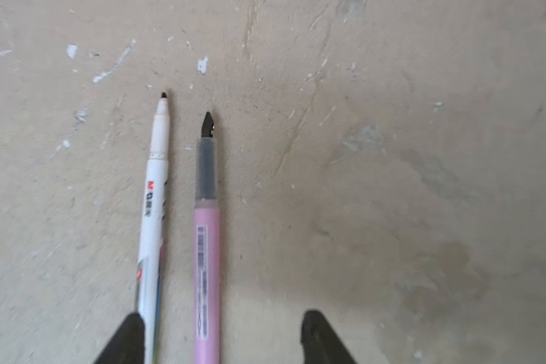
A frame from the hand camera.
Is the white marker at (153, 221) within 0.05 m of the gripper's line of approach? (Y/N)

Y

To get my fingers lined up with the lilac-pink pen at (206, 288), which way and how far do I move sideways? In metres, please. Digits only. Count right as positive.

-0.007

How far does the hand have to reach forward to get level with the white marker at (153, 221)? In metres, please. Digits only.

0.065

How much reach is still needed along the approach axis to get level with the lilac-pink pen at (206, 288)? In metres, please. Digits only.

0.048

